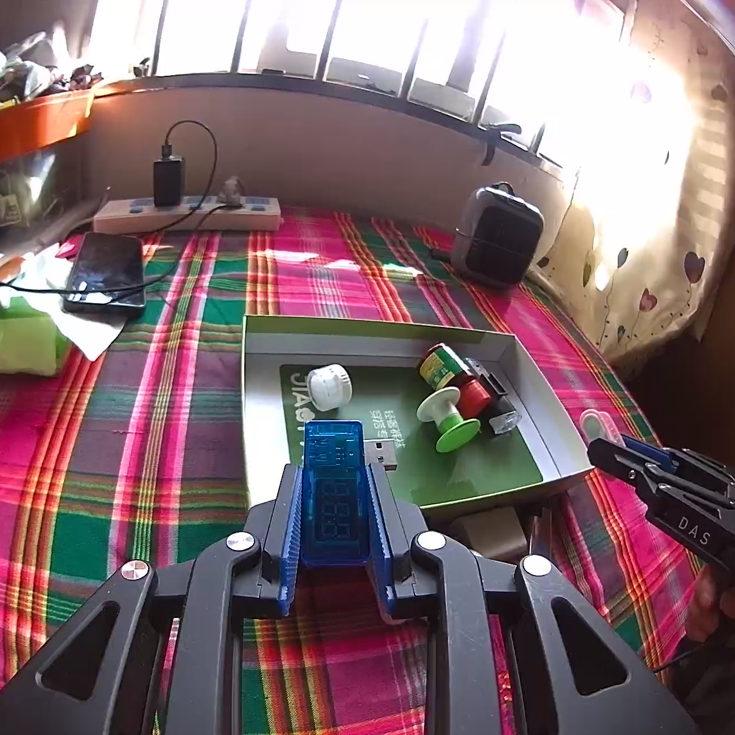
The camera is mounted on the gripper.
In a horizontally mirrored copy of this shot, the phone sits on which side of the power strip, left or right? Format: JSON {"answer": "right"}
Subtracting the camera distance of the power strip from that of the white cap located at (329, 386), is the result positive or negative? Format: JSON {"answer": "negative"}
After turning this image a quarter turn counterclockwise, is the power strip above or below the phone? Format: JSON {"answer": "above"}
